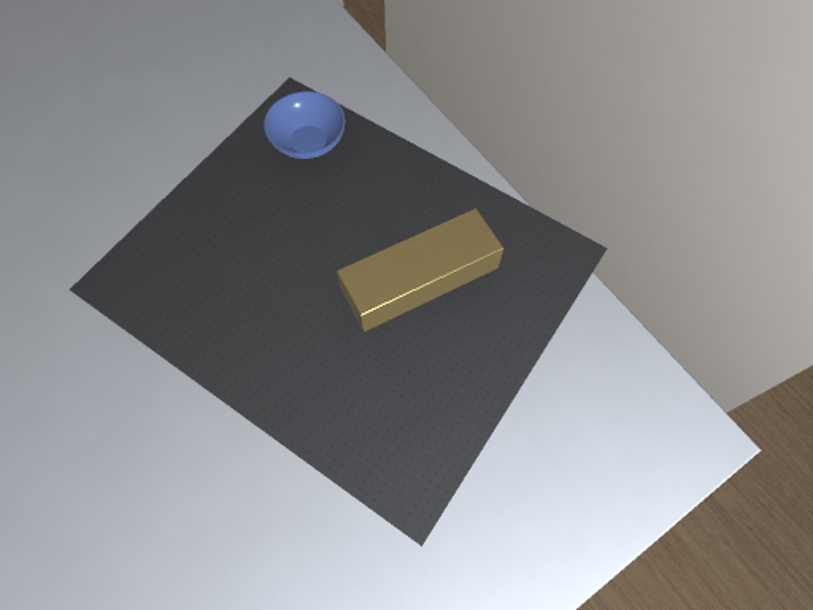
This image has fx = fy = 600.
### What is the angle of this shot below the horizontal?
Around 65°.

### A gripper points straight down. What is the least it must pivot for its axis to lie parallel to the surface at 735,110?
Around 0°.

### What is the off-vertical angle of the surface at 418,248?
Around 90°.

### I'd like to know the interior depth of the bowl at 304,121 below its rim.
Around 1 inch.

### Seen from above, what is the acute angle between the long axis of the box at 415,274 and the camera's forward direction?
Around 61°.

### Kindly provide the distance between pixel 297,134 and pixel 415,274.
Around 10 inches.

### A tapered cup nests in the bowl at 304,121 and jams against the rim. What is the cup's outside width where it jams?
Around 3 inches.

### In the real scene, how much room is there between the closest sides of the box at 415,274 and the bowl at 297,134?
Around 6 inches.

